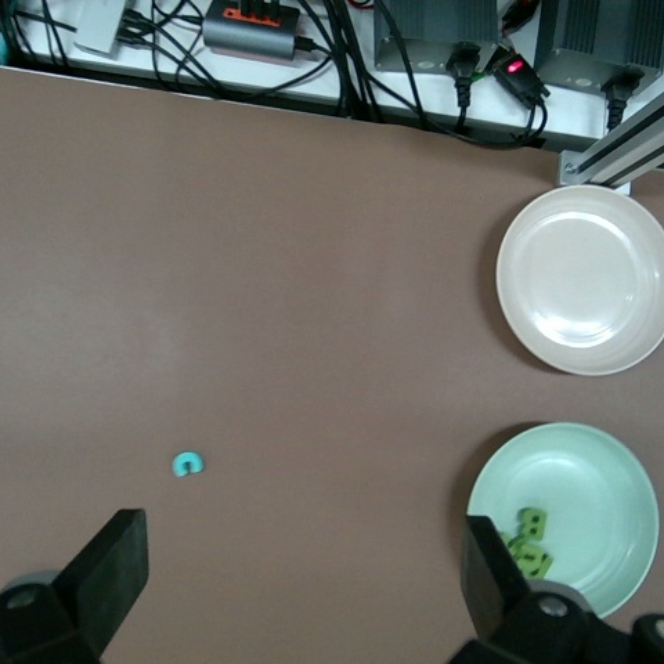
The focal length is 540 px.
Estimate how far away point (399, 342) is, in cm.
55.1
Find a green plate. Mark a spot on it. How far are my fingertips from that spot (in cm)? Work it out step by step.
Where the fingertips would meet: pixel (305, 540), depth ≈ 16.4 cm
Green plate: pixel (566, 469), depth ≈ 55.1 cm
Forward = object depth - fingertip depth = 55.1 - 16.4 = 38.7 cm
Right of the fingertips ≈ 24.5 cm
Down from the fingertips ≈ 7.4 cm
Straight-line distance = √(forward² + right² + down²) = √(38.7² + 24.5² + 7.4²) = 46.4 cm
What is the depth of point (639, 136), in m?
0.468
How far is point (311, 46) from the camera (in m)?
0.558
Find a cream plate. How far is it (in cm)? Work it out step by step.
Location: (588, 269)
Edges: (587, 186), (587, 374)
Span in the image = 374 - 186 = 188 px
True span ≈ 19.6 cm
Distance from the camera = focal length × true span / span in the image = 540 × 19.6 / 188 = 56.3 cm
